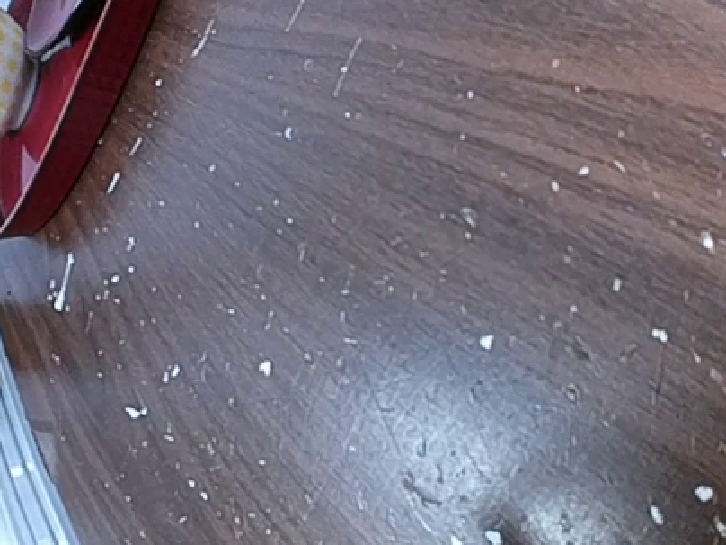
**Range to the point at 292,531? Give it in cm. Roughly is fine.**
Roughly 16 cm from the viewpoint.

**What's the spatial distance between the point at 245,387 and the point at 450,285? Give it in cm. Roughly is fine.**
Looks like 8 cm.

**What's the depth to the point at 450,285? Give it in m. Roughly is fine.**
I'd estimate 0.13 m.

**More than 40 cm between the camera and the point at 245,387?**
Nope.

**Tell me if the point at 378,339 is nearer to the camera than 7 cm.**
Nope.

